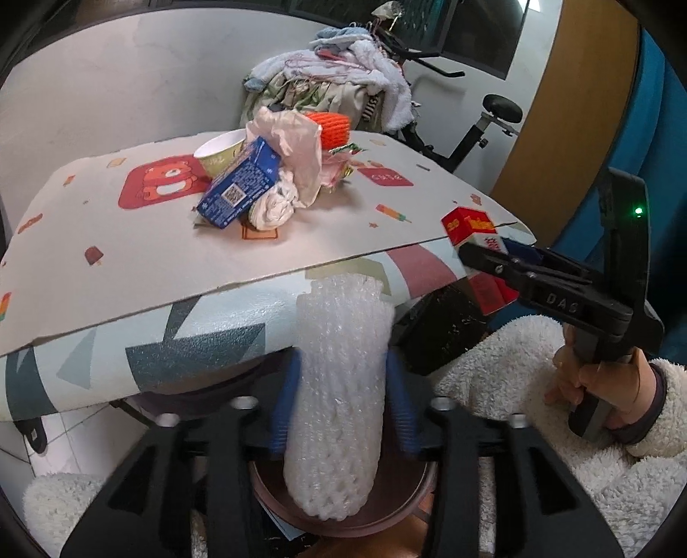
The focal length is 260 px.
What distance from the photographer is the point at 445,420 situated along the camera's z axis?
67mm

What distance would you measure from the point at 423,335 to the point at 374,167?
0.60 metres

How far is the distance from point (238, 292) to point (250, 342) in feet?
0.15

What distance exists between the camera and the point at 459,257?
0.19 m

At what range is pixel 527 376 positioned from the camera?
0.24 meters

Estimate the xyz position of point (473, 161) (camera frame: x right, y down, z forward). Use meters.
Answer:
(0.746, -0.698, 1.242)

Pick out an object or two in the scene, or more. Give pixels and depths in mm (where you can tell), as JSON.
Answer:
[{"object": "white foam net sleeve", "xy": [338, 398]}, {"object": "table", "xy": [129, 267], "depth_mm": 197}, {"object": "brownish bin", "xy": [390, 495]}]

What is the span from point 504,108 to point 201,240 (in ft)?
4.10

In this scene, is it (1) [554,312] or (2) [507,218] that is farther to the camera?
(2) [507,218]

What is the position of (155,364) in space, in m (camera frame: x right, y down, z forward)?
(-0.138, 0.058, 0.154)

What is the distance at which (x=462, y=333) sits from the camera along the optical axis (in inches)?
35.75

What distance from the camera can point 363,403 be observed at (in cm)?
10.4

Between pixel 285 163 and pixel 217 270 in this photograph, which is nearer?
pixel 217 270

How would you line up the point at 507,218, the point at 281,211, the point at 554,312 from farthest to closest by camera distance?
1. the point at 507,218
2. the point at 281,211
3. the point at 554,312

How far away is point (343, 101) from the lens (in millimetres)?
776

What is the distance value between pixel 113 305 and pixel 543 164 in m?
1.05

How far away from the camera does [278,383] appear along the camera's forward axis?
3.56 inches

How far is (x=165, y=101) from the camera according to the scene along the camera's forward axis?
28.98 inches
